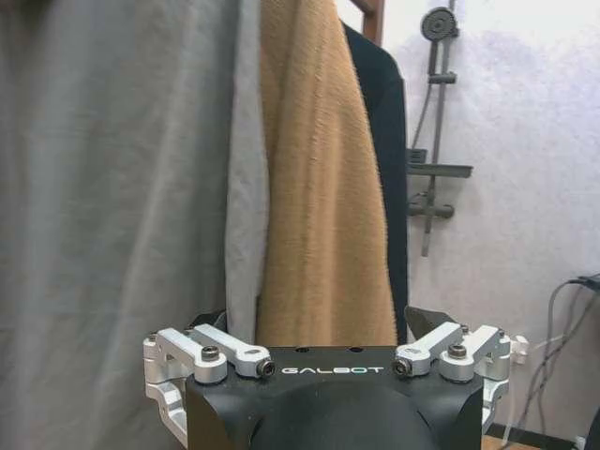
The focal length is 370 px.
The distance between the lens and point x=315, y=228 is 9.8 inches.
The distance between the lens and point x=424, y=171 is 58.3 inches.
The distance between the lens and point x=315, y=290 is 9.7 inches.
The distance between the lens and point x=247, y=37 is 8.4 inches.
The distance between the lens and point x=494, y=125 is 58.7 inches.
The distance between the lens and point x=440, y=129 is 59.8 inches.
